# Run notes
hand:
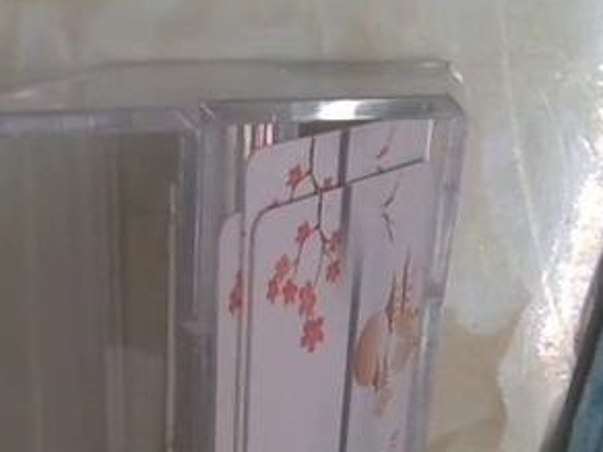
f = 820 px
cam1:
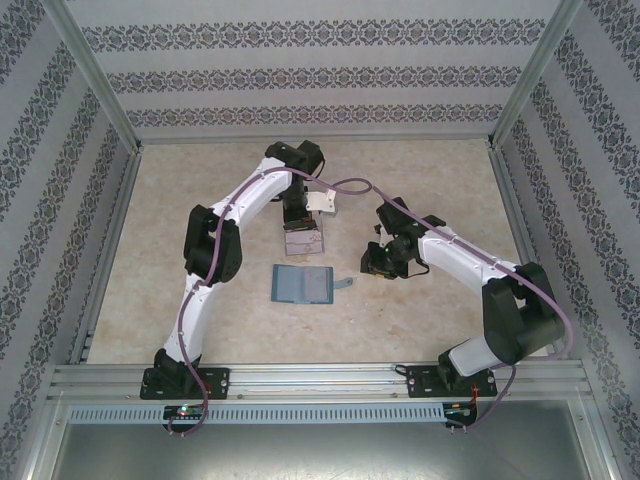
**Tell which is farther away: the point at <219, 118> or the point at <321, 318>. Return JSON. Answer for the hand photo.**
{"estimate": "point at <321, 318>"}

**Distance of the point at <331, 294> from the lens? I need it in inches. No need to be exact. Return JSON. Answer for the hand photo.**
{"estimate_in": 5}

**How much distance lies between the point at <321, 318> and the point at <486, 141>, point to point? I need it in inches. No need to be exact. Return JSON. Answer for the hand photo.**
{"estimate_in": 2}

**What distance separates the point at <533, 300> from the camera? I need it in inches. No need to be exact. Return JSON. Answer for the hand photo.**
{"estimate_in": 6}

